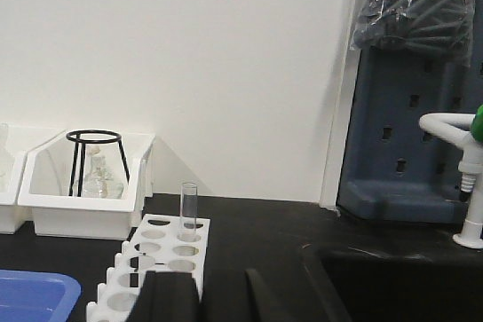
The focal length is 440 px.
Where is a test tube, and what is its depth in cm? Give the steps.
Position in the image: (187, 204)
Opposite edges: (186, 241), (189, 182)
Apparent span = sqrt((189 - 186)^2 + (241 - 182)^2) = 59 px
True span: about 5.6 cm
Distance from the camera = focal length * true span / apparent span = 440 * 5.6 / 59 = 41.8 cm
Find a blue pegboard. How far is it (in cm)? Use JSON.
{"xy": [400, 176], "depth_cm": 77.5}
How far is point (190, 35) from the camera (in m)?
0.73
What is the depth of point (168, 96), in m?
0.77
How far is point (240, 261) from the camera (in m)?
0.58
